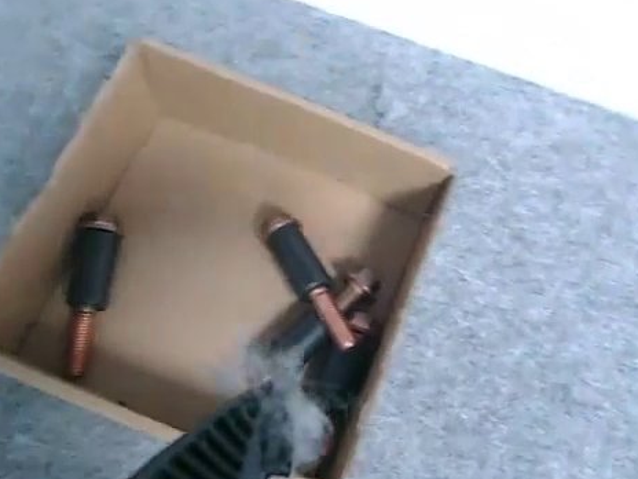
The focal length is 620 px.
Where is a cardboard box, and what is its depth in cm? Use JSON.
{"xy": [183, 145], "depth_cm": 31.8}
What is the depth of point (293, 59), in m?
0.35
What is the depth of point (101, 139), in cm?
27.9
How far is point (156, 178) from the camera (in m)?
0.31
